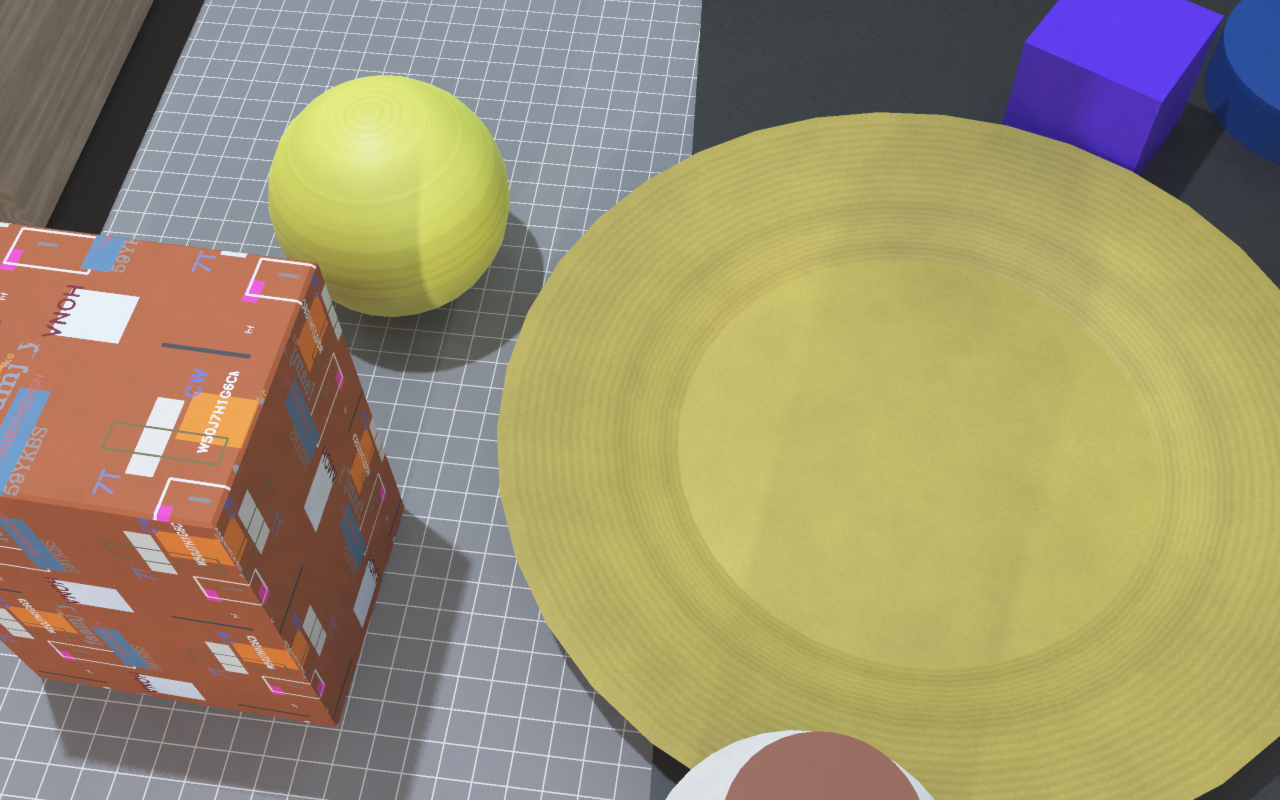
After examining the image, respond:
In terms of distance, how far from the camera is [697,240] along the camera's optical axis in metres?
0.399

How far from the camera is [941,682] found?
0.331 m

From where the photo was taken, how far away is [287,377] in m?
0.272

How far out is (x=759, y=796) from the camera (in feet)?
0.659

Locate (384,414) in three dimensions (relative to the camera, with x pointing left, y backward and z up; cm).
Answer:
(7.2, -38.5, -0.4)

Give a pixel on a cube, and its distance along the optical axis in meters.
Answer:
(1111, 75), 0.388 meters

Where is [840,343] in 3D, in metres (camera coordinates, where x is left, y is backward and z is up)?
(-0.057, -0.387, 0.016)

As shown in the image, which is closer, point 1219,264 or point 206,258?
point 206,258

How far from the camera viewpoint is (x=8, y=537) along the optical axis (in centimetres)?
26.9

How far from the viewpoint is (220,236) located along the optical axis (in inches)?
16.63

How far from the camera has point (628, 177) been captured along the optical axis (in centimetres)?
43.1

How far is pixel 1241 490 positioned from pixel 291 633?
23.7cm

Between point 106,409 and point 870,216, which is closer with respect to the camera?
point 106,409

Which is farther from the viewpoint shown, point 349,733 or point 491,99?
point 491,99

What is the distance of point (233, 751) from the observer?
334 millimetres

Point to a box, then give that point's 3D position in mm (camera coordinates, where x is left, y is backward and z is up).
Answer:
(185, 475), at (84, -253, -14)

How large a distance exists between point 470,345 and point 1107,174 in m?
0.194

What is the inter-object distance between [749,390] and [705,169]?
73 mm

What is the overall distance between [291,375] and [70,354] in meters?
0.042
